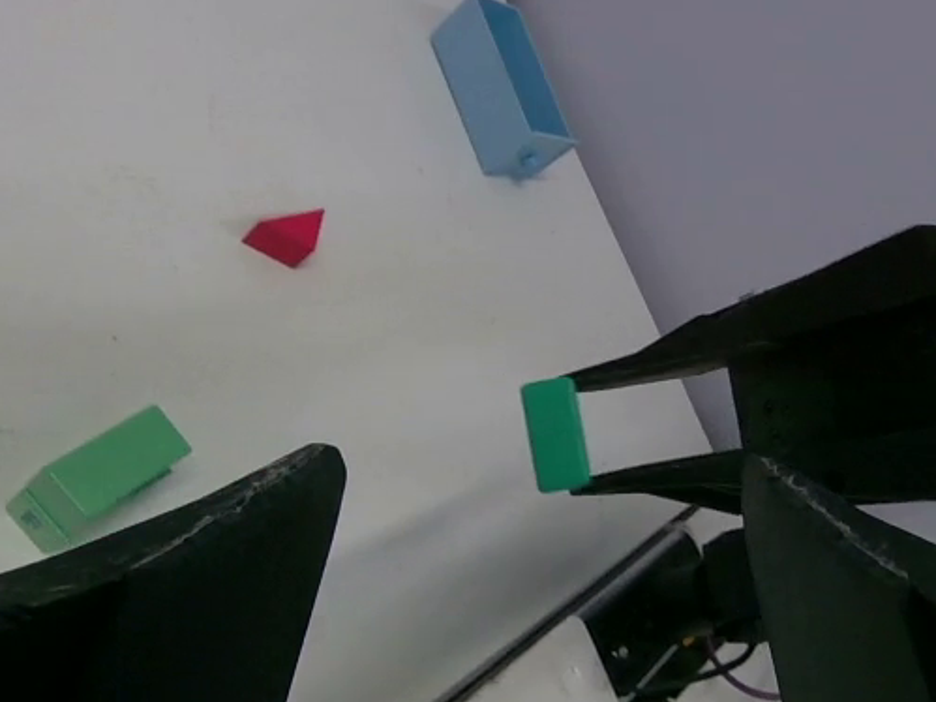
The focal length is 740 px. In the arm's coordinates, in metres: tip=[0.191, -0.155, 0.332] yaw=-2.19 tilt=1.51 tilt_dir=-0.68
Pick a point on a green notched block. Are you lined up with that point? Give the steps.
Green notched block: at (105, 470)
Going straight down, the gripper lands at: (38, 689)
Offset right in the image ≈ -0.020 m (measured in the arm's xy plane; from this camera angle, the point appears right of the landing spot)
Offset up in the image ≈ 0.084 m
Image right, in the arm's axes = (cos(yaw), sin(yaw)) = (cos(-2.19), sin(-2.19)) = (-0.580, -0.814)
Image up, in the arm's axes = (-sin(yaw), cos(yaw)) = (0.814, -0.580)
Move = offset right × image right + offset up × image up = -0.020 × (-0.580, -0.814) + 0.084 × (0.814, -0.580) = (0.080, -0.032) m
New position = tip + move = (0.191, -0.155) + (0.080, -0.032) = (0.271, -0.187) m
Distance to move = √(0.080² + (-0.032)²) = 0.086 m
Lined up (within 0.02 m)? 0.086 ≥ 0.02, so no
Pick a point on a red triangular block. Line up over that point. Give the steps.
Red triangular block: at (289, 239)
Going straight down, the gripper lands at: (38, 689)
Offset right in the image ≈ 0.039 m
Offset up in the image ≈ 0.295 m
Image right, in the arm's axes = (cos(yaw), sin(yaw)) = (cos(-2.19), sin(-2.19)) = (-0.580, -0.814)
Image up, in the arm's axes = (-sin(yaw), cos(yaw)) = (0.814, -0.580)
Move = offset right × image right + offset up × image up = 0.039 × (-0.580, -0.814) + 0.295 × (0.814, -0.580) = (0.218, -0.203) m
New position = tip + move = (0.191, -0.155) + (0.218, -0.203) = (0.409, -0.358) m
Distance to move = √(0.218² + (-0.203)²) = 0.298 m
Lined up before moving (within 0.02 m)? 0.298 ≥ 0.02, so no
